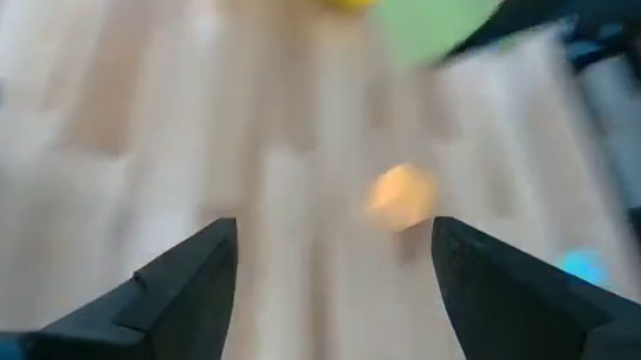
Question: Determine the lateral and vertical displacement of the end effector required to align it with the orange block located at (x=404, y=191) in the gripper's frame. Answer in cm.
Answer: Right by 5.9 cm; down by 6.8 cm.

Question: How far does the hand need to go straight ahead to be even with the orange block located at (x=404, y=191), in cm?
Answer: ~18.4 cm.

